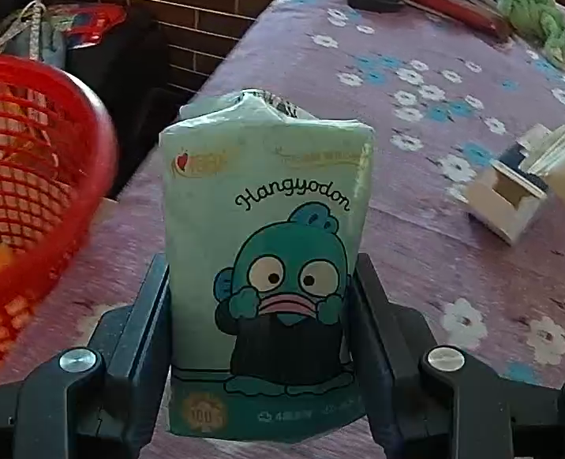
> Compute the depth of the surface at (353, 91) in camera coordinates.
Its depth is about 34.4 centimetres.
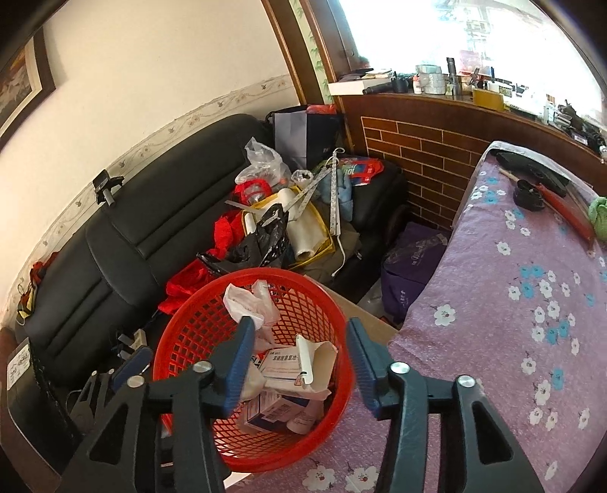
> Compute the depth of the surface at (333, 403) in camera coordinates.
Its depth is about 14.8 centimetres.
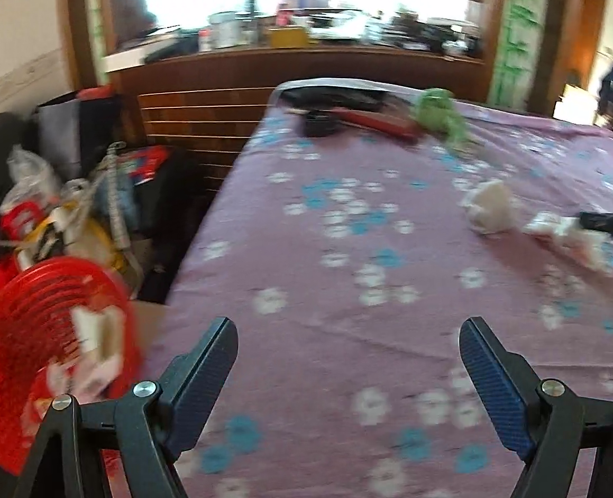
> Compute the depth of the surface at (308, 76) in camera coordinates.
Its depth is about 78.1 centimetres.
